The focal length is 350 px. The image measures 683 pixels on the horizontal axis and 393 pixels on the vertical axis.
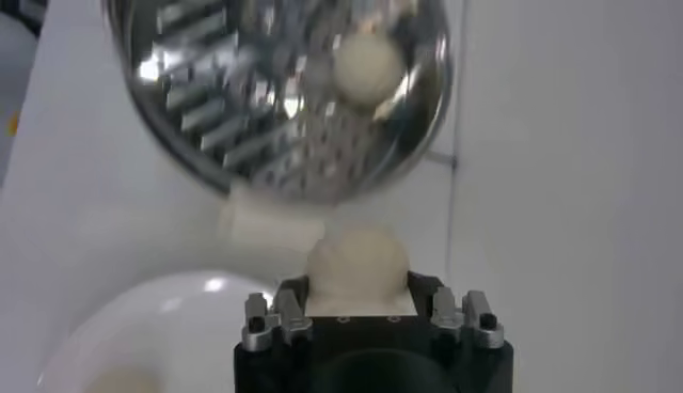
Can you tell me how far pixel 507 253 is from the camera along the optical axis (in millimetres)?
493

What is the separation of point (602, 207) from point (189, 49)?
456 millimetres

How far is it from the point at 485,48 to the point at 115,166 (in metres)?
0.589

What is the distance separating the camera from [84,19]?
0.417m

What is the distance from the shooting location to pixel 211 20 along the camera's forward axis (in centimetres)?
32.5

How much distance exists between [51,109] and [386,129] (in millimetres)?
378

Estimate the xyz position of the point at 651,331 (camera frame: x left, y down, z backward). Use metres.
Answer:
(-0.286, 0.122, -0.328)

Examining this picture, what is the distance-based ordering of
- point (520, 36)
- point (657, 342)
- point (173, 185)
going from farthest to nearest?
point (520, 36), point (173, 185), point (657, 342)

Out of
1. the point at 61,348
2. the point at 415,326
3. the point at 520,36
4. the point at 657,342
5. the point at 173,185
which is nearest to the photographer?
the point at 415,326

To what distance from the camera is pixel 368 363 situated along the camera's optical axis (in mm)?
132

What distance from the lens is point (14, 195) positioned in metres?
0.376

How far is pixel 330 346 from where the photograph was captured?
145 mm

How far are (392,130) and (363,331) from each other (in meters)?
0.267

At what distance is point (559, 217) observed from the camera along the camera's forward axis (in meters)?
0.435

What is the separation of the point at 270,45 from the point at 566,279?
1.370 ft

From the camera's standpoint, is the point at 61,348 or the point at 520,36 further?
the point at 520,36

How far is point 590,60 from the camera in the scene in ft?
1.438

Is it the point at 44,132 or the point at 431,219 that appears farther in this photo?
the point at 431,219

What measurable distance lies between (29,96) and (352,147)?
1.193 feet

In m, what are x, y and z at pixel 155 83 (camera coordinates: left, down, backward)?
(0.162, -0.099, -0.299)

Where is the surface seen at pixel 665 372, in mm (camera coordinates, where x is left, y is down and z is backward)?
(-285, 152, -314)

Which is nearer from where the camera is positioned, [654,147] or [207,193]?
[654,147]

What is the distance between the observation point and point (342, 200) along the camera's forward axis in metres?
0.298
